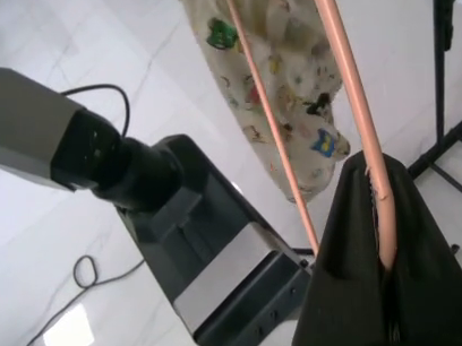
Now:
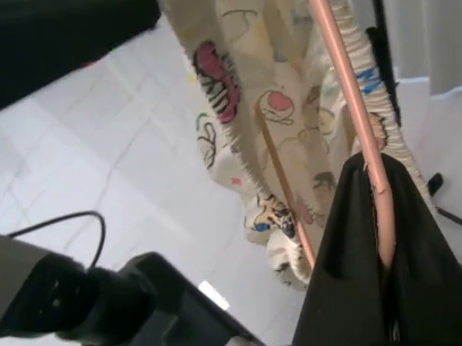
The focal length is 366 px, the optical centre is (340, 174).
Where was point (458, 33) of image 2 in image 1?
out of view
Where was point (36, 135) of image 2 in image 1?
[82, 13]
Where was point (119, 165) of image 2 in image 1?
[159, 55]
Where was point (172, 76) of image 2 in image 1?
out of view
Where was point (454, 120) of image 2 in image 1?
out of view
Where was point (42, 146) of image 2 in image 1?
[87, 26]
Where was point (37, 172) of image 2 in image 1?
[83, 52]
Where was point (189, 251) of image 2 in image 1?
[220, 148]
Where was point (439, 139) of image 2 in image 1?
out of view
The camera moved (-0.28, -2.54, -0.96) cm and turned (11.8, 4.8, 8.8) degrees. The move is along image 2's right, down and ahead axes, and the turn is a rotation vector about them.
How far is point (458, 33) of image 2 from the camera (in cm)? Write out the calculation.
In image 1: out of view, so can't triangulate
Depth by eye ≈ 138.4 cm
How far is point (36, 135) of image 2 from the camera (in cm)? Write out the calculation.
In image 1: (82, 13)
Lens distortion: too large to triangulate
Depth by eye ≈ 219.6 cm
